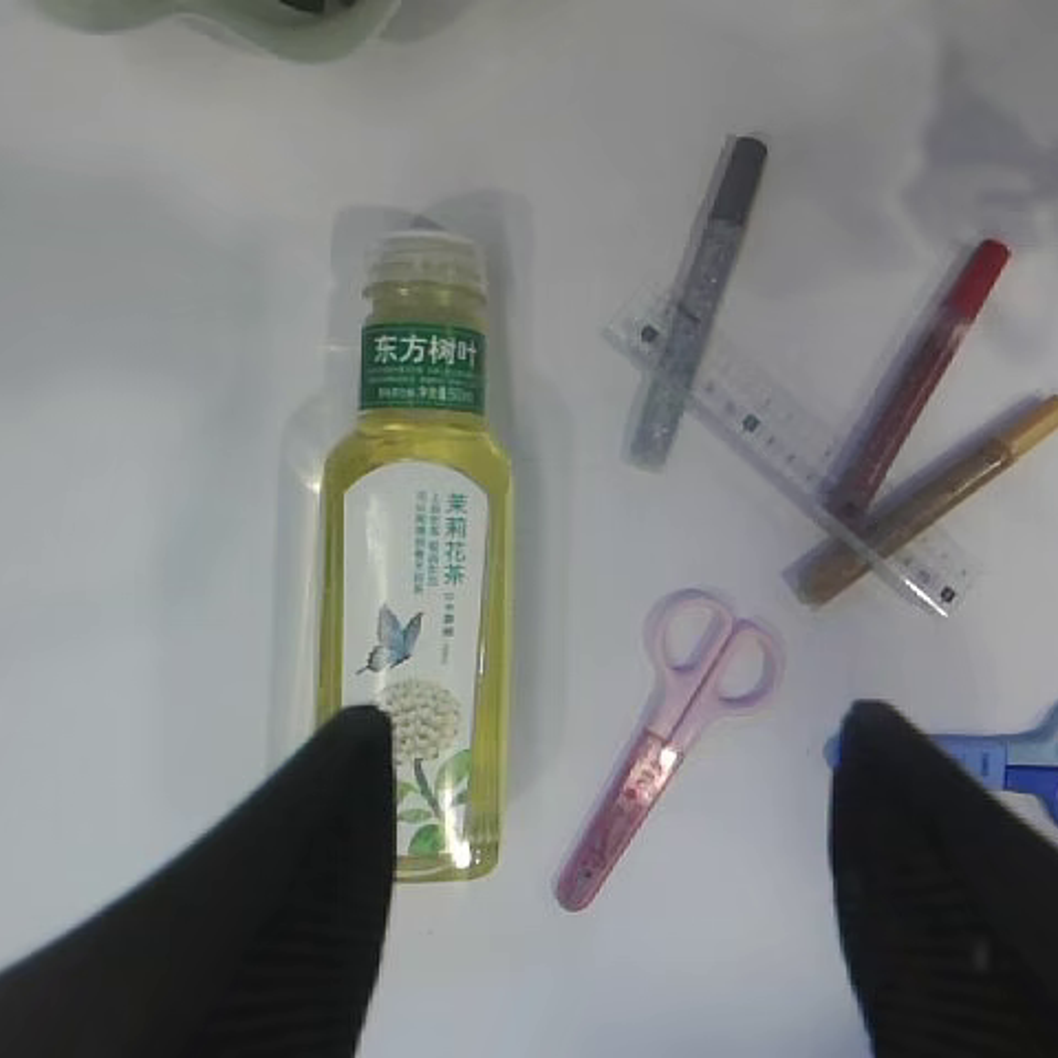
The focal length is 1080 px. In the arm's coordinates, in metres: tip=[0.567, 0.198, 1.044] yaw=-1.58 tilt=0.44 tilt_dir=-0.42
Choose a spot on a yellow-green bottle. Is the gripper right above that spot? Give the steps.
Yellow-green bottle: pixel (415, 486)
Where the gripper would land: (479, 630)
Gap right in the image ≈ -0.019 m
Gap up in the image ≈ 0.045 m
Image right, in the arm's axes = (cos(yaw), sin(yaw)) = (cos(-1.58), sin(-1.58)) = (-0.009, -1.000)
Image up, in the arm's axes = (-sin(yaw), cos(yaw)) = (1.000, -0.009)
Move = gap right × image right + gap up × image up = -0.019 × (-0.009, -1.000) + 0.045 × (1.000, -0.009) = (0.045, 0.019) m
Target = tip + move = (0.567, 0.198) + (0.045, 0.019) = (0.612, 0.217) m
Distance to move = √(0.045² + 0.019²) = 0.049 m
Lined up (within 0.02 m)? 0.049 ≥ 0.02, so no
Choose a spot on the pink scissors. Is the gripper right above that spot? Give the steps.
Pink scissors: pixel (691, 699)
Where the gripper would land: (479, 630)
Gap right in the image ≈ 0.083 m
Gap up in the image ≈ -0.031 m
Image right, in the arm's axes = (cos(yaw), sin(yaw)) = (cos(-1.58), sin(-1.58)) = (-0.009, -1.000)
Image up, in the arm's axes = (-sin(yaw), cos(yaw)) = (1.000, -0.009)
Move = gap right × image right + gap up × image up = 0.083 × (-0.009, -1.000) + (-0.031) × (1.000, -0.009) = (-0.032, -0.083) m
Target = tip + move = (0.567, 0.198) + (-0.032, -0.083) = (0.535, 0.115) m
Distance to move = √((-0.032)² + (-0.083)²) = 0.089 m
Lined up (within 0.02 m)? 0.089 ≥ 0.02, so no
